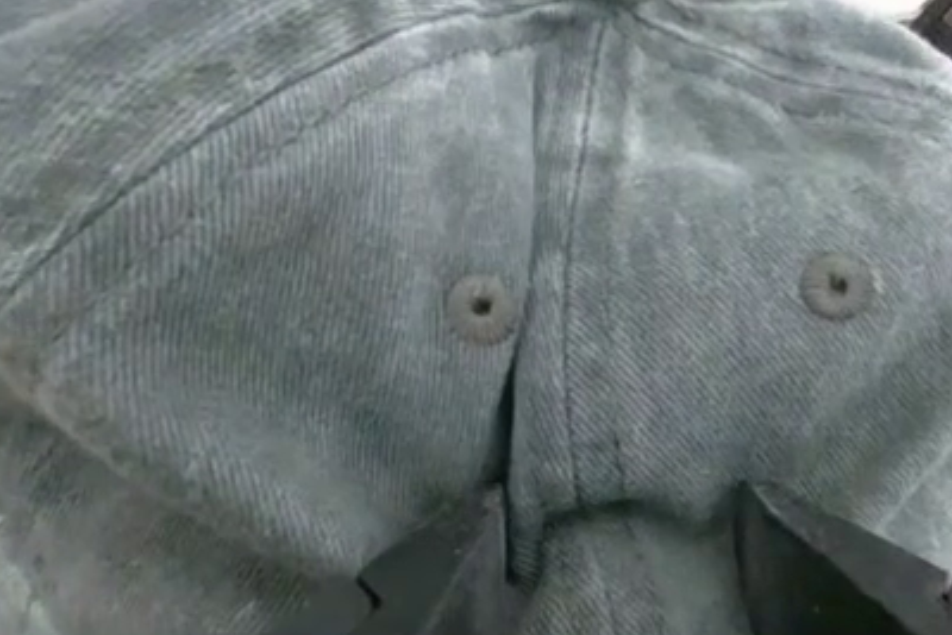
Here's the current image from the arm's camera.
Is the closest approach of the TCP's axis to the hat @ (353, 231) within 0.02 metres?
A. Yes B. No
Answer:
B
